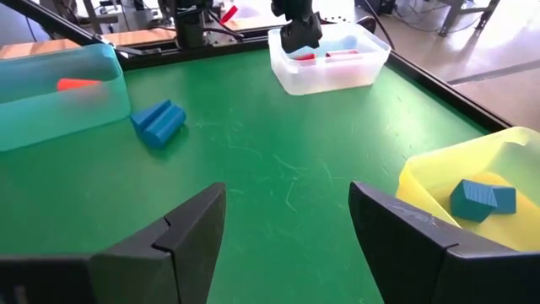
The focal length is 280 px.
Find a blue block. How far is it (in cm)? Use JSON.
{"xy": [473, 202], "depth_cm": 27.6}
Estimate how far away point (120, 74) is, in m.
0.380
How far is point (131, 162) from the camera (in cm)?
34.1
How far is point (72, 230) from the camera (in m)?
0.272
